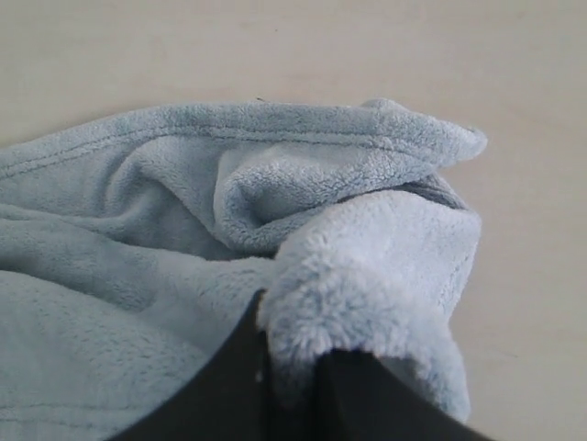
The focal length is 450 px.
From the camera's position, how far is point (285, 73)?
33.8 centimetres

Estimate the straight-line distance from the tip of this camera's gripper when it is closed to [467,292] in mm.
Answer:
187

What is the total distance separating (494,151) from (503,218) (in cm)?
4.5

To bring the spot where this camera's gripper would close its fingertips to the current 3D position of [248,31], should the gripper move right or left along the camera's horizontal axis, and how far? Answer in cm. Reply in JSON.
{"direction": "left", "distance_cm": 3.4}

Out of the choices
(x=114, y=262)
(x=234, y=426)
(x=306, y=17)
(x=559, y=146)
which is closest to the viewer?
(x=234, y=426)

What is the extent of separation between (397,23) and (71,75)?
0.26m

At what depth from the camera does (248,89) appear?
33.9 centimetres

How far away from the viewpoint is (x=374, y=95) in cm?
32.1

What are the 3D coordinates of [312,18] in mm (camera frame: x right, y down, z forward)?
(16, -140, 350)

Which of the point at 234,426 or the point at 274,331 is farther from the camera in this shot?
the point at 274,331

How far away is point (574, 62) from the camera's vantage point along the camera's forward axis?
30.5cm

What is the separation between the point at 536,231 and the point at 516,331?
6.1 cm

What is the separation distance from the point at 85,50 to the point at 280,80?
170 mm

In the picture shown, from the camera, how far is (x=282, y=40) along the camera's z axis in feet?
1.14

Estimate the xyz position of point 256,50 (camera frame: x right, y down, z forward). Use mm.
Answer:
(-27, -115, 348)

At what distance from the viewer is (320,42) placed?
1.120 feet

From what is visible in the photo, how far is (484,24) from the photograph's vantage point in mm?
324

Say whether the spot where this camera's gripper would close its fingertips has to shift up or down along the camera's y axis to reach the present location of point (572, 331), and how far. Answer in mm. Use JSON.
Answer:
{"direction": "down", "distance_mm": 41}

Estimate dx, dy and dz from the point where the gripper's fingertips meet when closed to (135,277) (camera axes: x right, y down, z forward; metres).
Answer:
(-0.079, 0.007, 0.112)

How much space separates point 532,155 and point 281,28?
0.20 m

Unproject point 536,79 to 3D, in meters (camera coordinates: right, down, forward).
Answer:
(0.164, -0.081, 0.306)

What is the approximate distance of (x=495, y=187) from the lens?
0.29m

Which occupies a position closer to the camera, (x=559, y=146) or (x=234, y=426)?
(x=234, y=426)

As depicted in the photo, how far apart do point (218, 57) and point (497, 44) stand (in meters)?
0.20

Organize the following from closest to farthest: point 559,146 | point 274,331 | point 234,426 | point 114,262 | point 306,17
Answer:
point 234,426 → point 274,331 → point 114,262 → point 559,146 → point 306,17

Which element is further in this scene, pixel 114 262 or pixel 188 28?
pixel 188 28

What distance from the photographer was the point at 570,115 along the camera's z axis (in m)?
0.29
